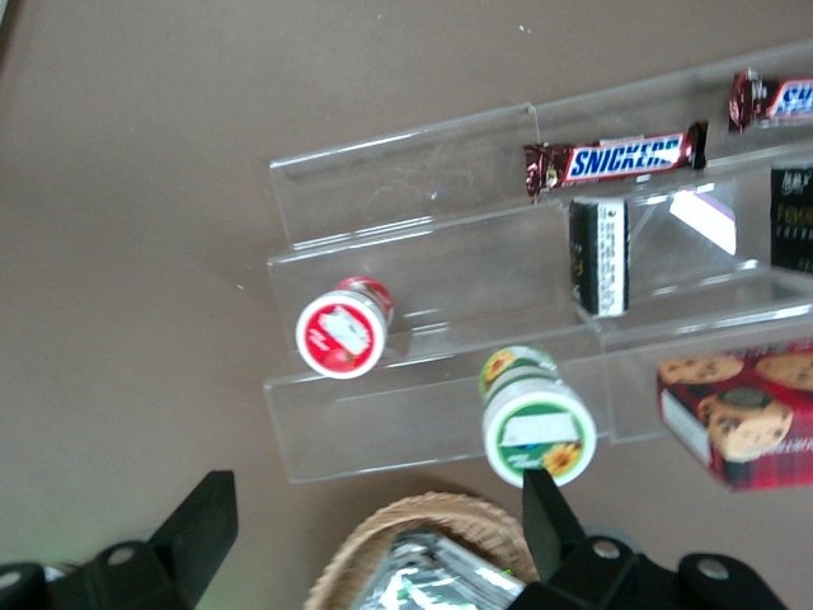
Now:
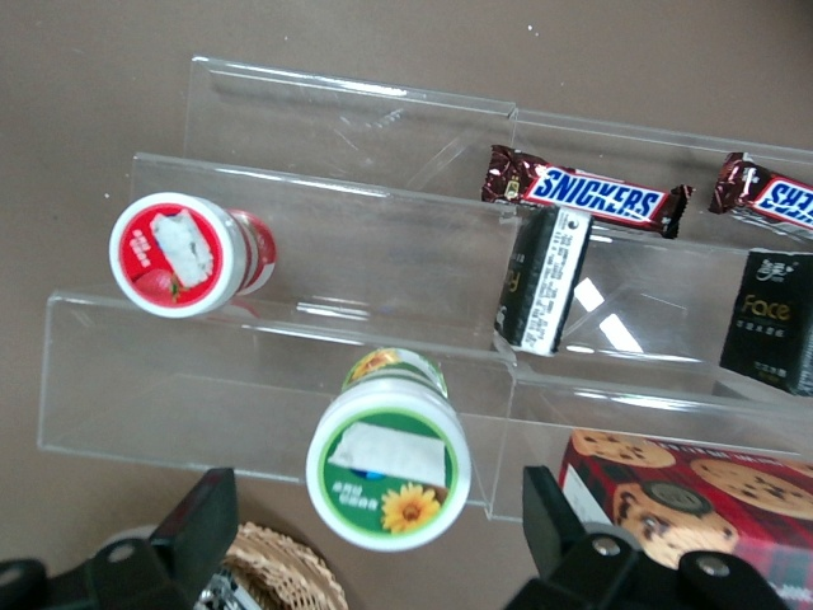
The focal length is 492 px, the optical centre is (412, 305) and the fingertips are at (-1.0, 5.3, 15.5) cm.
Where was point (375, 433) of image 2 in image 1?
[524, 421]
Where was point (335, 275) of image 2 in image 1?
[439, 298]
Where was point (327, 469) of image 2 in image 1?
[501, 450]
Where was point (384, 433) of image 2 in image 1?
[530, 419]
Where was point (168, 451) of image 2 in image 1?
[374, 462]
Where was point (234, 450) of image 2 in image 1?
[418, 449]
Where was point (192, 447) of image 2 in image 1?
[389, 455]
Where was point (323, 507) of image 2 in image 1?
[506, 473]
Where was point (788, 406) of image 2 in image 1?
out of view
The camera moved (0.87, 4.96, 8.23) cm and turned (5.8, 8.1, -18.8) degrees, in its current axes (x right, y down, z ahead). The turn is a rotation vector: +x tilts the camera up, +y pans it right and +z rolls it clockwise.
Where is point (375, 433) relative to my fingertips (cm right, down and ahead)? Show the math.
In image 1: (524, 421)
Lens distortion: small
Corrected for the turn = (524, 421) rotated by (-5.8, -8.1, 18.8) degrees = (404, 491)
Parallax in y = 491 - 433 = 58 px
Pixels from centre = 491 - 305 = 186 px
Depth = (focal length * move down - pixels from centre * move ahead) / parallax = (492 * 4.96 - 186 * 8.23) / 58 = (2440.32 - 1530.78) / 58 = 909.54 / 58 = 15.7 cm
Right of the camera = (x - centre x) * depth / focal length = (375 - 412) * 15.7 / 492 = -1.2 cm
Down from the camera = (y - centre y) * depth / focal length = (433 - 305) * 15.7 / 492 = 4.1 cm
From the fingertips = (right, down, depth) - fingertips = (-1.2, 4.1, 15.7) - (-1.0, 5.3, 15.5) = (-0.2, -1.2, 0.2) cm
Would the fingertips close on that exact spot? maybe
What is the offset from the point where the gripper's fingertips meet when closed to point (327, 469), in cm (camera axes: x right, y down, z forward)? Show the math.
In image 1: (501, 450)
Lens distortion: small
Corrected for the turn = (501, 450) rotated by (-5.8, -8.1, 18.8) degrees = (373, 514)
Parallax in x = 373 - 327 = 46 px
Pixels from centre = 373 - 412 = -39 px
Depth = (focal length * move right - pixels from centre * move ahead) / parallax = (492 * 0.87 - (-39) * 8.23) / 46 = (428.04 - (-320.97)) / 46 = 749.01 / 46 = 16.3 cm
Right of the camera = (x - centre x) * depth / focal length = (327 - 412) * 16.3 / 492 = -2.8 cm
Down from the camera = (y - centre y) * depth / focal length = (469 - 305) * 16.3 / 492 = 5.4 cm
From the fingertips = (right, down, depth) - fingertips = (-2.8, 5.4, 16.3) - (-1.0, 5.3, 15.5) = (-1.8, 0.1, 0.8) cm
Would the fingertips close on that exact spot? maybe
